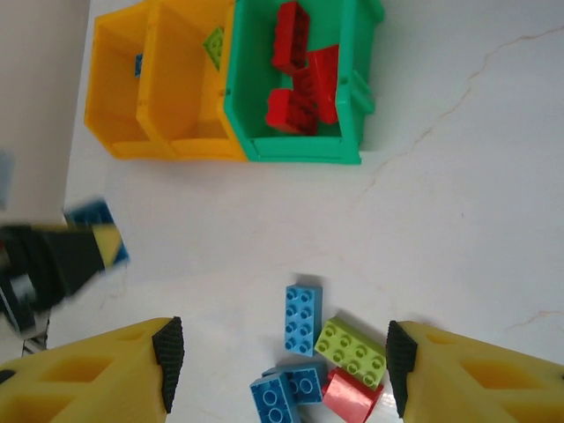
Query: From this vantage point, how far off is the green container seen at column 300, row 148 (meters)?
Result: ~0.322 m
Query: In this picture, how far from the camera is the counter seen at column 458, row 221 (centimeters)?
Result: ~28.5 cm
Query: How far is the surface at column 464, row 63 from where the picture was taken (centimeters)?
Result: ~28.9 cm
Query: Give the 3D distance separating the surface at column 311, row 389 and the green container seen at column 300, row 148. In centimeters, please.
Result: ~22.4 cm
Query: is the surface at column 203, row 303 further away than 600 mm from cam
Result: no
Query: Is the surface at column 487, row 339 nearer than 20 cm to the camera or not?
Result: no
